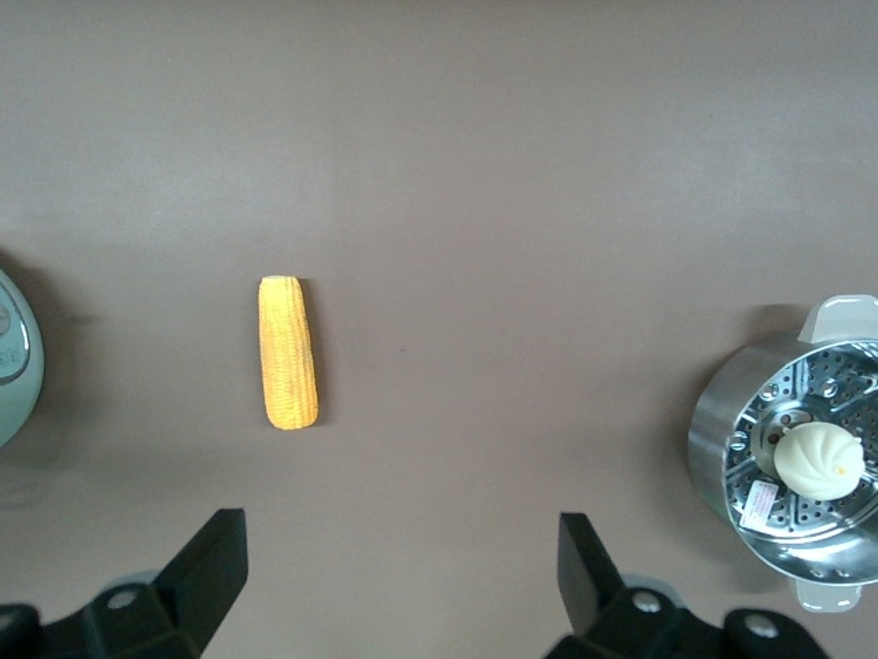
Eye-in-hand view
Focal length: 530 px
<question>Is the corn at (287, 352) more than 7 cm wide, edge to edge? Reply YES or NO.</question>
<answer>NO.</answer>
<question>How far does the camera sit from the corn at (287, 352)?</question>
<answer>Somewhere near 51.5 cm.</answer>
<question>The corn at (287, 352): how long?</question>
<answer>Around 15.2 cm long.</answer>
